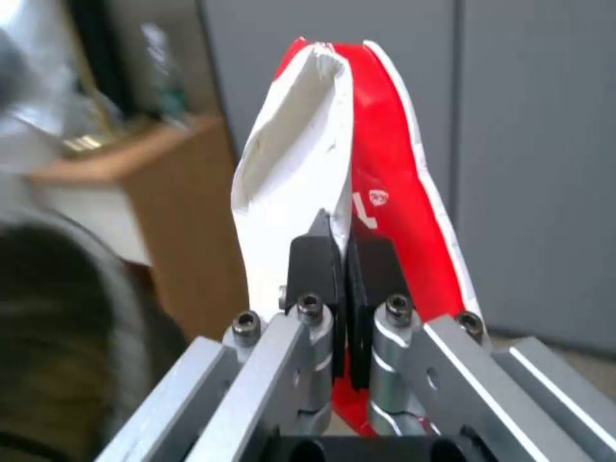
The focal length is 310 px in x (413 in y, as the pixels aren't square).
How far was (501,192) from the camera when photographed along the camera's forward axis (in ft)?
1.949

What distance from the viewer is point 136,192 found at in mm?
619

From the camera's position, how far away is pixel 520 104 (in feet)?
1.712

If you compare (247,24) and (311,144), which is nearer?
(311,144)

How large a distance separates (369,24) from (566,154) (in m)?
0.377

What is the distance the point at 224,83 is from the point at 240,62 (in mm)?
72

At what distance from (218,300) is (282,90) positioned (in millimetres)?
765

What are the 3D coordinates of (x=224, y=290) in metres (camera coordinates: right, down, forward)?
(-0.232, 0.126, 0.869)

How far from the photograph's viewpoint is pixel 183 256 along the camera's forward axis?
73.5cm

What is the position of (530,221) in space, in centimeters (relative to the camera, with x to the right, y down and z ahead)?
(42.1, -1.3, 58.9)

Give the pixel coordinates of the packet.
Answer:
[347, 185]

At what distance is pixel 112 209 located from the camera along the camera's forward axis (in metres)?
0.624

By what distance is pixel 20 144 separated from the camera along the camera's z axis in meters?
0.736

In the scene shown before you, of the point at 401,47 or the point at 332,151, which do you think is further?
the point at 401,47

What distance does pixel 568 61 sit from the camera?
470mm

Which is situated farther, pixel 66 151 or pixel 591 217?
pixel 66 151

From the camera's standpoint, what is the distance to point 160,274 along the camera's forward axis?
26.77 inches

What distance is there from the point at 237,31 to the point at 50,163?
52.0cm
